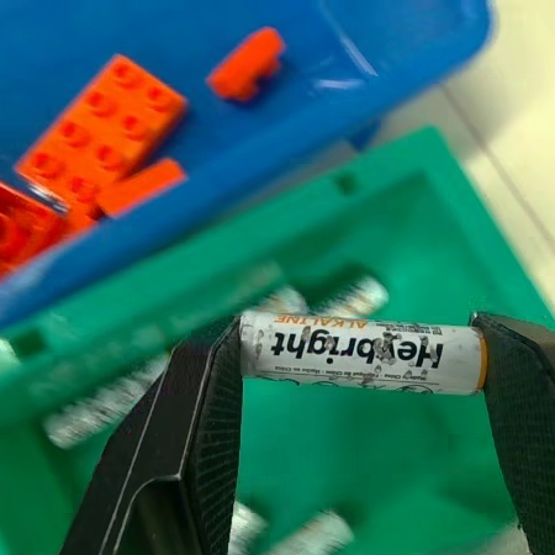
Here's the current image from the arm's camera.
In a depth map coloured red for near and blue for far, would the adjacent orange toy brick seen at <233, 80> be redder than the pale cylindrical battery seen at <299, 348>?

no

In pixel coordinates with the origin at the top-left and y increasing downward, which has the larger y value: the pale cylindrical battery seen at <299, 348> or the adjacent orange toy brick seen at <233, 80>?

the pale cylindrical battery

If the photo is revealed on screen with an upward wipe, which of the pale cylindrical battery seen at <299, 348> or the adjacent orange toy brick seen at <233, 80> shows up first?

the pale cylindrical battery

